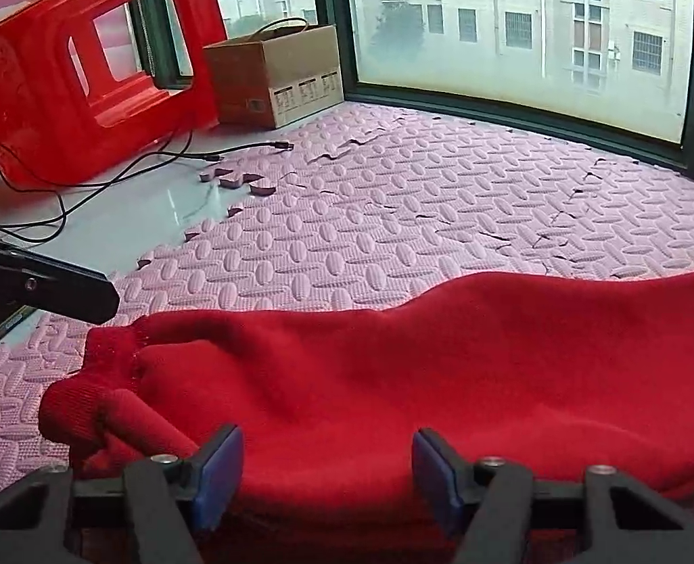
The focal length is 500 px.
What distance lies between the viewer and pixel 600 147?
1.911ft

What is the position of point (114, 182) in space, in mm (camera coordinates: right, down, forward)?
(-318, -141, 634)

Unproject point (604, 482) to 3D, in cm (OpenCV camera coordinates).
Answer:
(4.7, 3.5, 7.7)

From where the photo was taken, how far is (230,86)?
2.485 ft

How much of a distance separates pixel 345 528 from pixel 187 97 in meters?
0.78

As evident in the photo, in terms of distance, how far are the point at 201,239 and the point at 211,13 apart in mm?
520

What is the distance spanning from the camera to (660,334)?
254 millimetres

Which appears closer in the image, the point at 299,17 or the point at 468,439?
the point at 468,439

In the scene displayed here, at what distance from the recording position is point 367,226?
437 mm

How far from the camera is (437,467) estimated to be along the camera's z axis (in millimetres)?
101

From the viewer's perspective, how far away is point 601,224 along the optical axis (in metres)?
0.41

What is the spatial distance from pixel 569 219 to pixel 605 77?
1.026 ft

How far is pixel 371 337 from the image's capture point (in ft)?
0.85

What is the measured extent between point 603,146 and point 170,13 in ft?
3.58

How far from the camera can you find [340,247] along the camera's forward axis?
1.338 feet

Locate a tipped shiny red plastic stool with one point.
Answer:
[90,72]

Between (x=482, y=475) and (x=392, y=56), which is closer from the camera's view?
(x=482, y=475)

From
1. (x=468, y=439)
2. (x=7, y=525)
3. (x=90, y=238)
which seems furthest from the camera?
(x=90, y=238)
